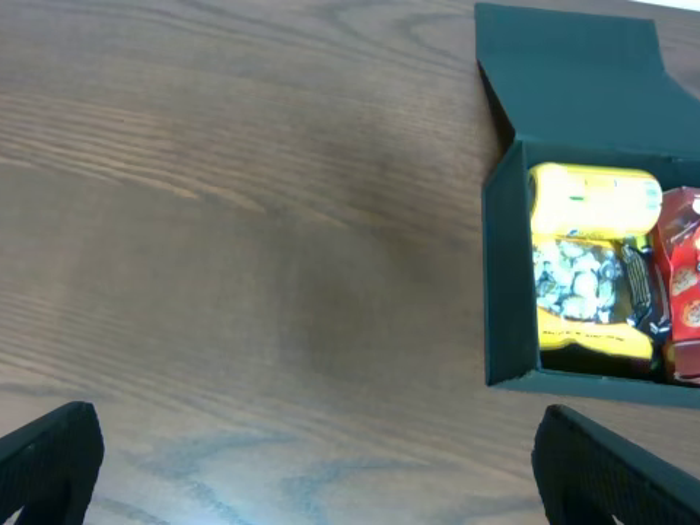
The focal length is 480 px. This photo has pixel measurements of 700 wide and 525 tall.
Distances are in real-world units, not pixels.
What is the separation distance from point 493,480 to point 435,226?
210 mm

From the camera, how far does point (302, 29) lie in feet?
1.65

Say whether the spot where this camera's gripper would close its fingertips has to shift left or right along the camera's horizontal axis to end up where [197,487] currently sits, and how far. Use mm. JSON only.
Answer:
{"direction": "left", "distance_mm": 103}

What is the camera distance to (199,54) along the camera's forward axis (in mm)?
477

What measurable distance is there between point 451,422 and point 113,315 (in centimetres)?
28.3

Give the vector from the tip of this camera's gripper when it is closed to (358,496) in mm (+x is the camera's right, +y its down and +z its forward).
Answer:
(13, 137, 251)

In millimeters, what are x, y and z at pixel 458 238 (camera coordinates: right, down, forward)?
(95, -21, 430)

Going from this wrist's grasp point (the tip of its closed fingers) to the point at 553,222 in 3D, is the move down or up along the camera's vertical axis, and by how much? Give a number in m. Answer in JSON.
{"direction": "up", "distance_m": 0.065}

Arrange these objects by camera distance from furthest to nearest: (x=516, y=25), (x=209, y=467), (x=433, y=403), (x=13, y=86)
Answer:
(x=516, y=25), (x=13, y=86), (x=433, y=403), (x=209, y=467)

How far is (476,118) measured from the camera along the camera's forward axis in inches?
18.88

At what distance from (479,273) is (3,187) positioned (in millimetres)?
431

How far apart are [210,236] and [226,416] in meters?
0.15

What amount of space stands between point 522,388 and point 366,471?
0.14 m

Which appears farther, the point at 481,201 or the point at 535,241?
the point at 481,201

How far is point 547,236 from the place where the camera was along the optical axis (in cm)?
39.9

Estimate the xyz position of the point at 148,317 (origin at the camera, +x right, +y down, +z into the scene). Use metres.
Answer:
(-0.166, 0.045, 0.376)

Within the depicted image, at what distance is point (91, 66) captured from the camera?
0.46m

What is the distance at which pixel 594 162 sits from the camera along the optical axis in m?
0.39

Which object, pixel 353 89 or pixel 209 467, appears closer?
pixel 209 467

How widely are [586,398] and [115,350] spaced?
0.38 meters

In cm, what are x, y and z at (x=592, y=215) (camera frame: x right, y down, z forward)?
(18.3, -3.6, 37.2)

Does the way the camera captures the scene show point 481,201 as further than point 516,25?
No

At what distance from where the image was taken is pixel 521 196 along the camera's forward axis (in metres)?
0.36

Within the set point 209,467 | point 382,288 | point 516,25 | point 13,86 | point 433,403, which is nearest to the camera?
point 209,467

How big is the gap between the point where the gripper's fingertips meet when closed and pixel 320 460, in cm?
28.2

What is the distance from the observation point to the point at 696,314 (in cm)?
33.6

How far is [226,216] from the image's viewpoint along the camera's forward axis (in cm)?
41.5
